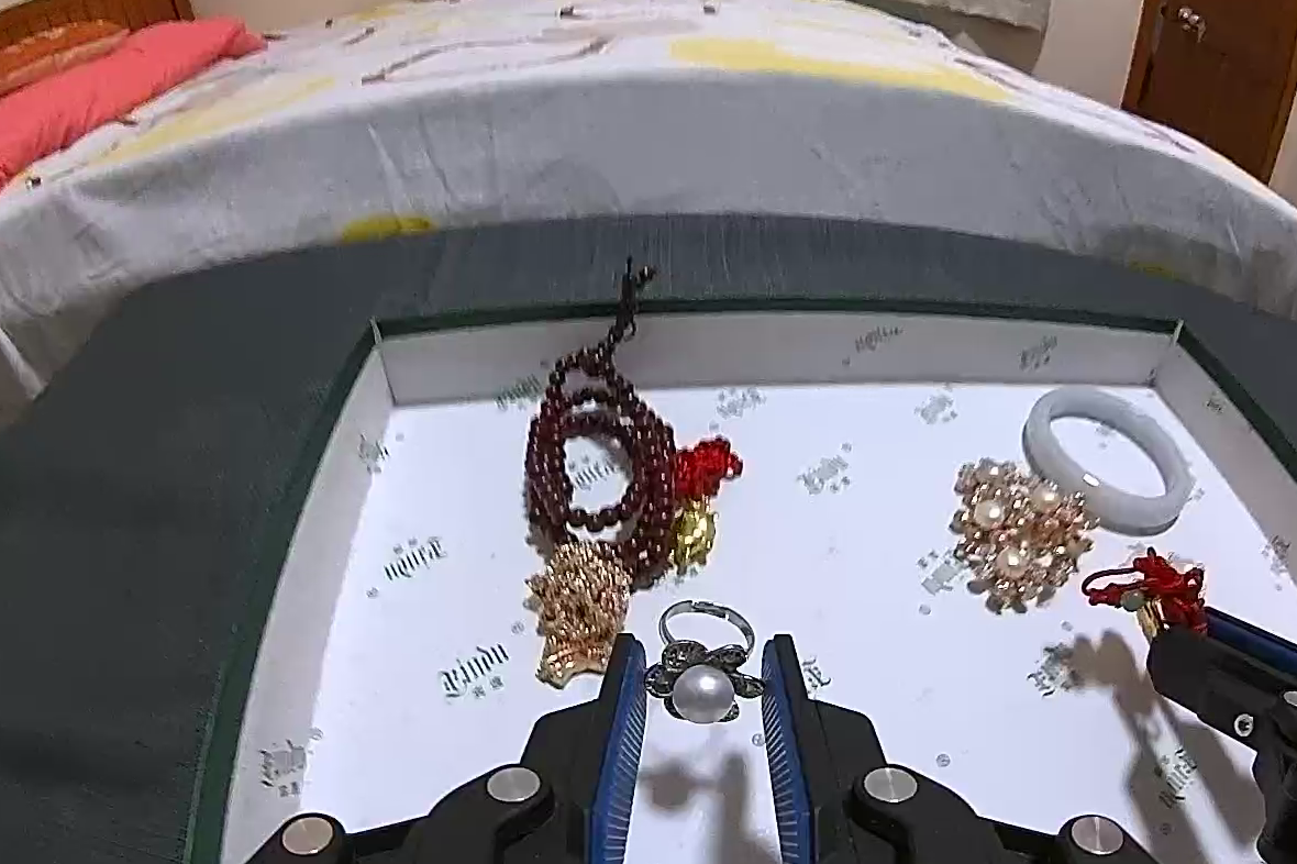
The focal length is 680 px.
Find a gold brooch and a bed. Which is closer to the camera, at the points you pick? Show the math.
Gold brooch: pixel (579, 604), depth: about 15.8 cm
Bed: pixel (647, 97), depth: about 37.0 cm
Depths: 15.8 < 37.0
Closer to the camera: gold brooch
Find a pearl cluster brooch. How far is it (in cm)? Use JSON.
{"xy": [1017, 529], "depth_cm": 18.5}
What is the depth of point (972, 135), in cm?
38.1
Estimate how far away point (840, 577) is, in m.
0.180
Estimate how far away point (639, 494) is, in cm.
18.4
